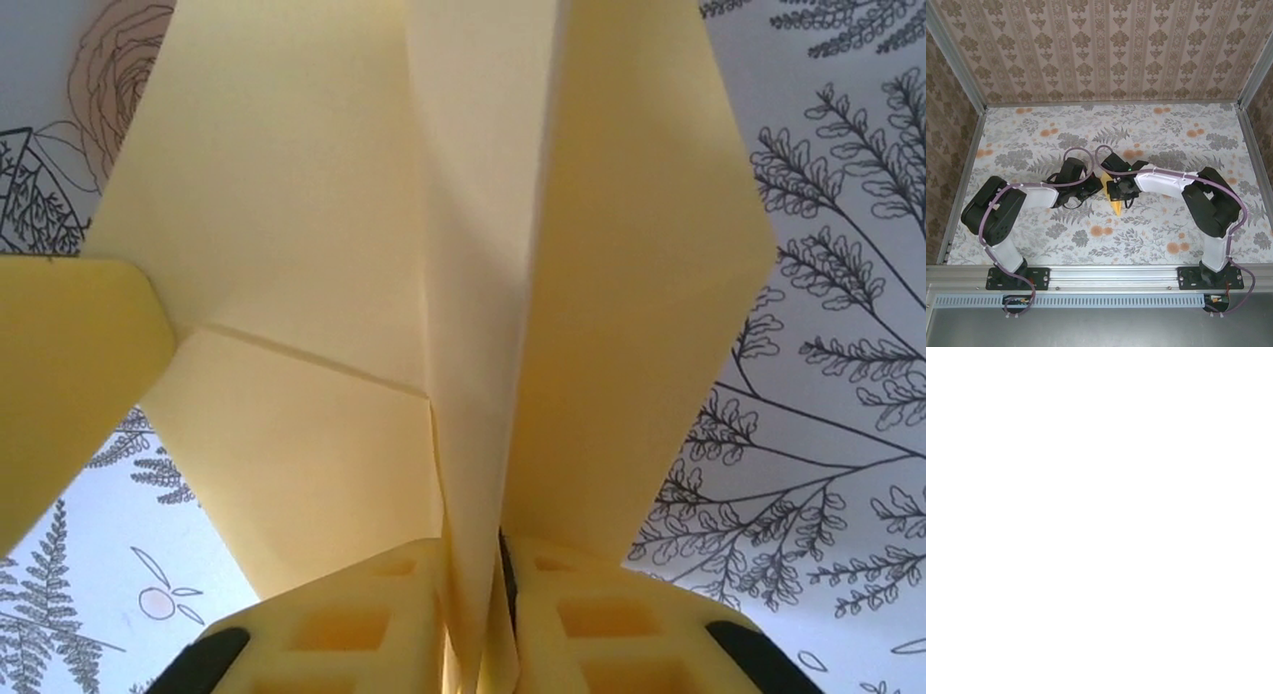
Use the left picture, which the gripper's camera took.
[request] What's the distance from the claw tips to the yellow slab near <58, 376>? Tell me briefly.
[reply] About 6.5 cm straight-line.
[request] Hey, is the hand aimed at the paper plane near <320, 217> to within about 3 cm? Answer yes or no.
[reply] no
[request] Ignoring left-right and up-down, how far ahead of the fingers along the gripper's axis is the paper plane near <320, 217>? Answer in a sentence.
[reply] It's 2.1 cm.
